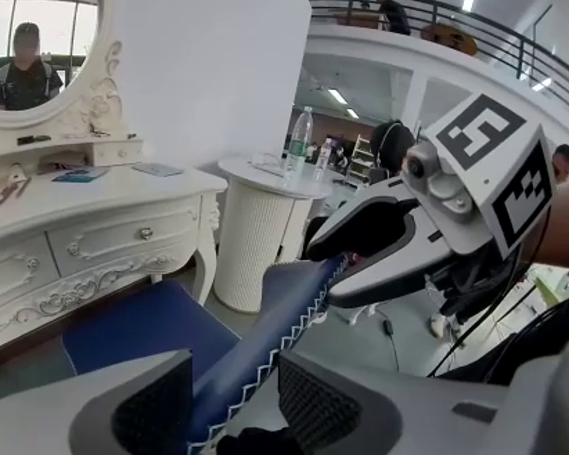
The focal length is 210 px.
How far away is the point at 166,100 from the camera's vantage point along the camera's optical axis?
0.71 meters

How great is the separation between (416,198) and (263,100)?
1421 millimetres

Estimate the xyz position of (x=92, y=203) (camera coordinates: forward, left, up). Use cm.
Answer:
(28.2, 34.4, 5.5)

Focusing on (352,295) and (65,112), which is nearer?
(352,295)

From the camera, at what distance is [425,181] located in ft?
0.52

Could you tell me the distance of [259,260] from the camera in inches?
38.08

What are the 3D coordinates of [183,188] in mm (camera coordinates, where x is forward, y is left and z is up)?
(469, 242, 101)

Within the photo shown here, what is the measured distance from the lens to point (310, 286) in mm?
161

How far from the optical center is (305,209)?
949mm

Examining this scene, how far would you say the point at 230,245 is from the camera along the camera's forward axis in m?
0.98

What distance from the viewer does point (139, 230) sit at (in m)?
0.40

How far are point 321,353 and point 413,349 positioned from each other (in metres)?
0.73

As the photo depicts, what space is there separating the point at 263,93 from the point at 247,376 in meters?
1.54

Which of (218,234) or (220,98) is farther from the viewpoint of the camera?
(218,234)

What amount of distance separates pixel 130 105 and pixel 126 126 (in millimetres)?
80

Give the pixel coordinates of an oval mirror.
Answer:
(26, 28)

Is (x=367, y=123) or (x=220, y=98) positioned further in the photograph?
(x=367, y=123)

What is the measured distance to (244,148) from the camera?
132.3cm
